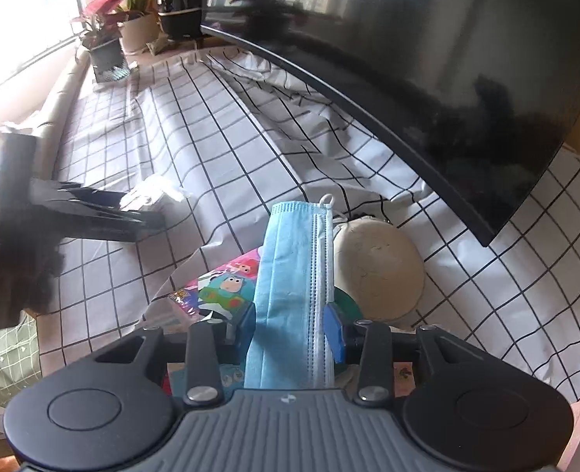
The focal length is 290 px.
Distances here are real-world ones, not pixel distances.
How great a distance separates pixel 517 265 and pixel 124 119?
2.107ft

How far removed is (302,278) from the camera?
6.37 inches

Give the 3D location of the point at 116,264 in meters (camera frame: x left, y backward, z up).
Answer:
(0.197, -0.287, -0.032)

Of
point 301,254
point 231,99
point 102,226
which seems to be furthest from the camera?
point 231,99

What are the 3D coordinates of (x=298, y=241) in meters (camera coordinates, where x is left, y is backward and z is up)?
(-0.005, -0.176, -0.003)

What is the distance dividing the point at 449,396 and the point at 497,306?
0.269 metres

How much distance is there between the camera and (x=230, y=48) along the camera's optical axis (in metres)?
0.646

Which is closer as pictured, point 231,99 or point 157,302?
point 157,302

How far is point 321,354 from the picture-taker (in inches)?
5.43

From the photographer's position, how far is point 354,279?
234mm

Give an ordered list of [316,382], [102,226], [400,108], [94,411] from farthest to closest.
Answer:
1. [400,108]
2. [102,226]
3. [316,382]
4. [94,411]

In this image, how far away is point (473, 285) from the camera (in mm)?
259

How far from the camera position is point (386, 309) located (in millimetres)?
227

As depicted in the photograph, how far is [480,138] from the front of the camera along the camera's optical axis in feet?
0.570

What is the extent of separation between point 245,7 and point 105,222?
0.435 metres

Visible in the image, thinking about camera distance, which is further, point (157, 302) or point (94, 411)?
point (157, 302)

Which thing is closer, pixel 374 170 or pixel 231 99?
pixel 374 170

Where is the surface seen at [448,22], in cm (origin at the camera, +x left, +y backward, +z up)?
(-12.0, -15.1, 16.3)

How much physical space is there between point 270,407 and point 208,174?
29.7cm

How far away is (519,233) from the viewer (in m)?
0.235

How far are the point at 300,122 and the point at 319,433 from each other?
39.4cm

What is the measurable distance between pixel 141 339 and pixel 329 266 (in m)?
0.115

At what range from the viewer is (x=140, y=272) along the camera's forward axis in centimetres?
28.3
